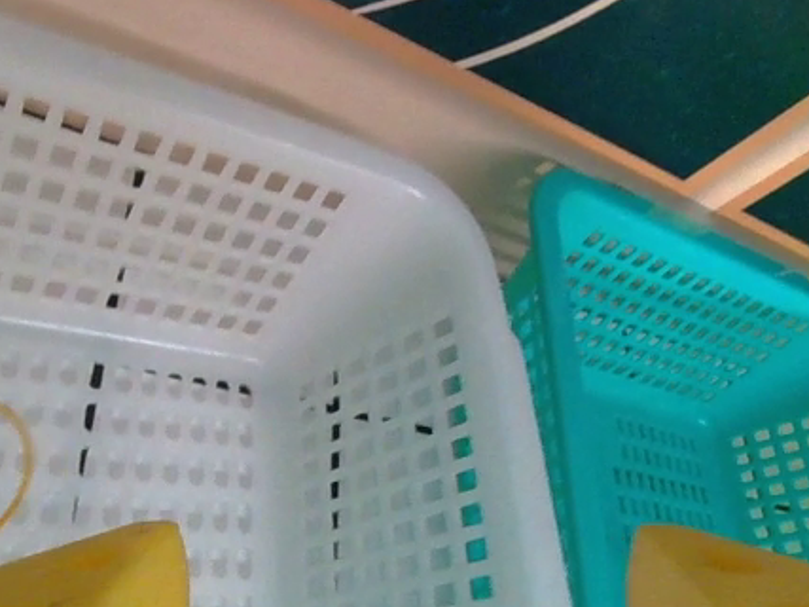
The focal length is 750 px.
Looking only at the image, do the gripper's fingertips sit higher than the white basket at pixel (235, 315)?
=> no
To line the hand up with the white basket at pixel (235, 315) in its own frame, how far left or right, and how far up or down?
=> left by 2.5 inches and down by 2.6 inches
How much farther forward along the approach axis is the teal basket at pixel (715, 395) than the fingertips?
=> approx. 11.7 inches
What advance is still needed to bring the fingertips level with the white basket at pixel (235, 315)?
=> approx. 7.3 inches
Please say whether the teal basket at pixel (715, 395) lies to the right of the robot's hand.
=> yes
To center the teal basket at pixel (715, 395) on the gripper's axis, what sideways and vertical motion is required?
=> right by 7.3 inches and down by 7.1 inches
